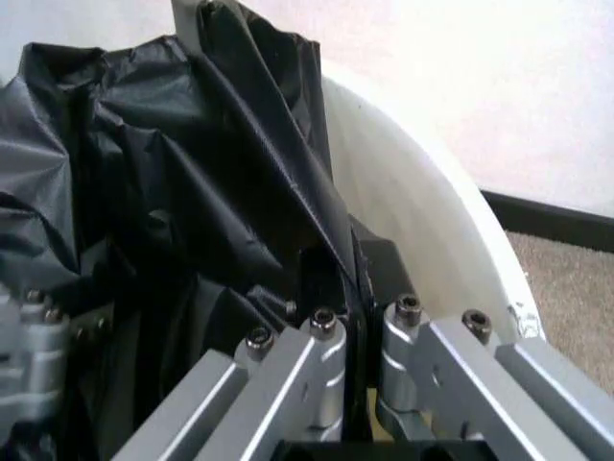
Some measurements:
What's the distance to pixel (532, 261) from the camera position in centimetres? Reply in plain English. Estimated at 47.6 centimetres.
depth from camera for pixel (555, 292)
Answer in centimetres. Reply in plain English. Maybe 45.7 centimetres.
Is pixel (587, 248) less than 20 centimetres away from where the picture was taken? nope
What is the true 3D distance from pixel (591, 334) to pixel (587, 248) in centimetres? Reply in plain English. Roughly 12.1 centimetres.
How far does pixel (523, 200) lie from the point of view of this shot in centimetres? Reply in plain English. Its depth is about 46.6 centimetres.
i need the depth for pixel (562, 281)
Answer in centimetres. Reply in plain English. That's 46.6 centimetres.
